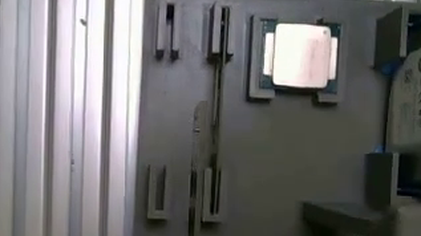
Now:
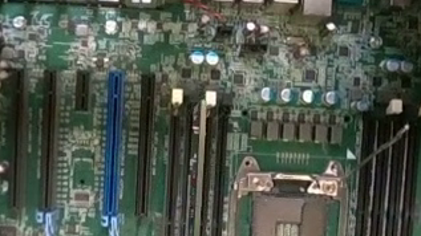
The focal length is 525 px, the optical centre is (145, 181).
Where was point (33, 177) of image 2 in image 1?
out of view
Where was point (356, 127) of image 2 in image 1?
out of view
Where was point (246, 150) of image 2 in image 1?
out of view
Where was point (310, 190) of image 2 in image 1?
out of view
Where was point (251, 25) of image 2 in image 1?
out of view
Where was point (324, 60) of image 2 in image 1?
out of view
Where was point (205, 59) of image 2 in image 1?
out of view
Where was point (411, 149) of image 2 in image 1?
out of view
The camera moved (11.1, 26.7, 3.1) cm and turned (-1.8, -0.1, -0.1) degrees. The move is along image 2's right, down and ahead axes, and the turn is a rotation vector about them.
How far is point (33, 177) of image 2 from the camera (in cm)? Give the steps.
In image 1: out of view, so can't triangulate
Estimated depth ≈ 33.8 cm
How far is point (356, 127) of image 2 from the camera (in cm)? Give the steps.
In image 1: out of view, so can't triangulate
Estimated depth ≈ 33.7 cm
